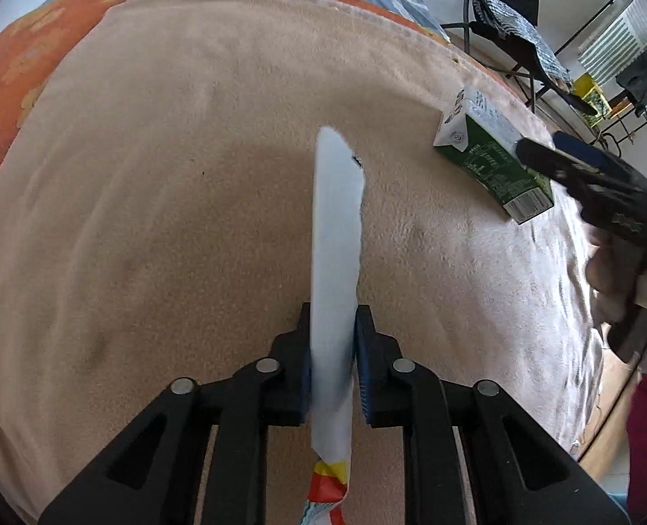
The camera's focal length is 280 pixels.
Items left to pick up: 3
[request] In terms of distance to the camera, which is greater: the beige blanket located at column 152, row 228 or the point at column 492, row 125?
[reply] The point at column 492, row 125 is more distant.
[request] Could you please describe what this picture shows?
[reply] The picture shows a black two-jawed gripper around a thin white strip with a red and yellow end, above a beige fabric surface with a green and white box on it, while another black device is visible at the right.
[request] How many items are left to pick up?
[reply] There are 3 items left to pick up.
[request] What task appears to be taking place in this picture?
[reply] A gripper appears to be picking up or holding a thin, mostly white strip of material above a fabric-covered surface.
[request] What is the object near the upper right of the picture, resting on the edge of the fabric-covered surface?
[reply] It is a small green and white box with a barcode on it.
[request] From where the camera stands, is the point at column 379, row 162 or the point at column 155, row 276 closer?
[reply] Closer: the point at column 155, row 276
